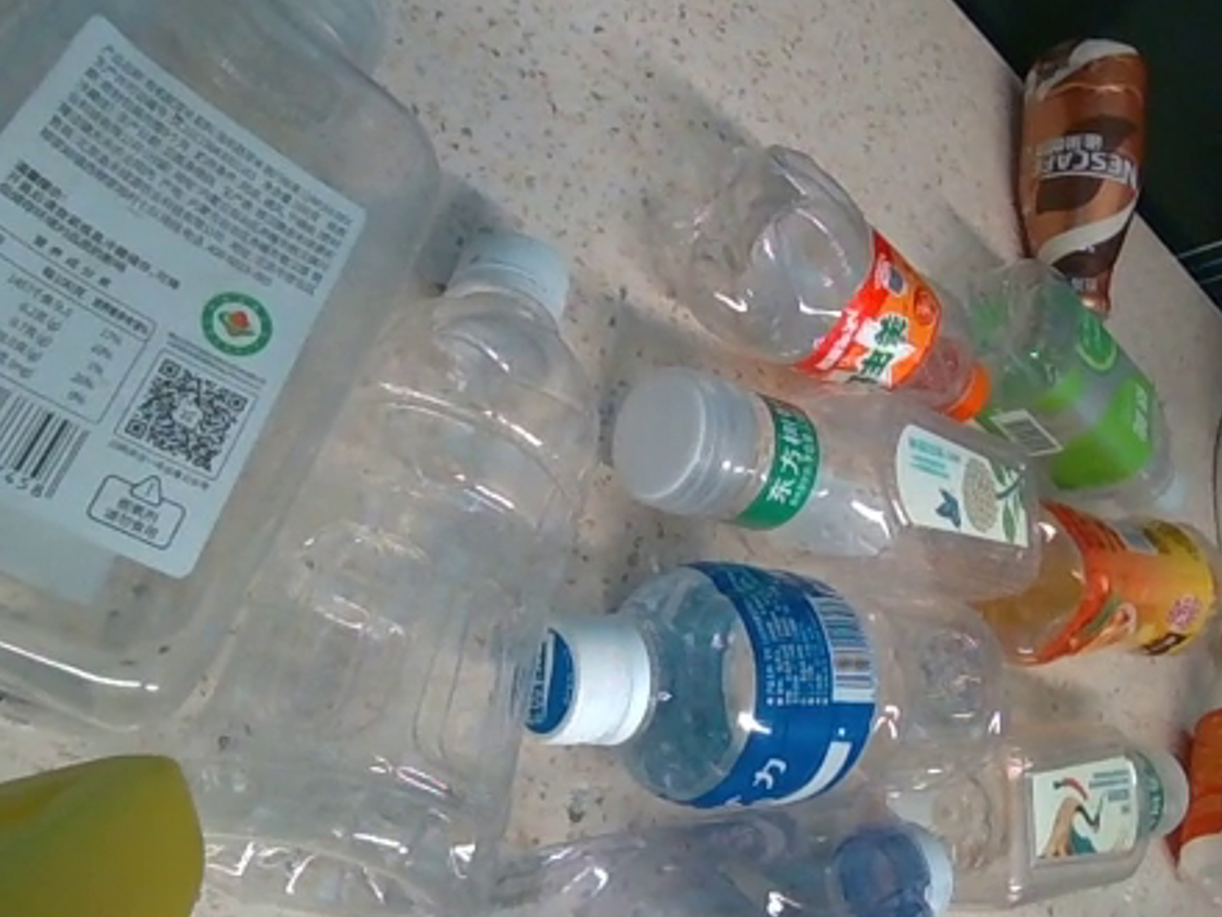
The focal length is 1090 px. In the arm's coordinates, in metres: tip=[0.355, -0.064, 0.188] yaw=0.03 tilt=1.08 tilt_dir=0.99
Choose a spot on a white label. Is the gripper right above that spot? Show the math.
White label: pixel (76, 340)
Spot straight below the gripper: (76, 797)
Offset right in the image ≈ -0.028 m
Offset up in the image ≈ 0.072 m
Image right, in the arm's axes = (cos(yaw), sin(yaw)) = (cos(0.03), sin(0.03)) = (1.000, 0.030)
Image up, in the arm's axes = (-sin(yaw), cos(yaw)) = (-0.030, 1.000)
Move = offset right * image right + offset up * image up = -0.028 * (1.000, 0.030) + 0.072 * (-0.030, 1.000) = (-0.030, 0.071) m
New position = tip + move = (0.355, -0.064) + (-0.030, 0.071) = (0.325, 0.007) m
Distance to move = sqrt((-0.030)^2 + 0.071^2) = 0.077 m
Lined up (within 0.02 m)? 0.077 >= 0.02, so no
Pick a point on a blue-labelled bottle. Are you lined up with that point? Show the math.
Blue-labelled bottle: pixel (742, 687)
Spot straight below the gripper: (76, 797)
Offset right in the image ≈ 0.126 m
Offset up in the image ≈ 0.026 m
Image right, in the arm's axes = (cos(yaw), sin(yaw)) = (cos(0.03), sin(0.03)) = (1.000, 0.030)
Image up, in the arm's axes = (-sin(yaw), cos(yaw)) = (-0.030, 1.000)
Move = offset right * image right + offset up * image up = 0.126 * (1.000, 0.030) + 0.026 * (-0.030, 1.000) = (0.125, 0.030) m
New position = tip + move = (0.355, -0.064) + (0.125, 0.030) = (0.480, -0.034) m
Distance to move = sqrt(0.125^2 + 0.030^2) = 0.129 m
Lined up (within 0.02 m)? 0.129 >= 0.02, so no
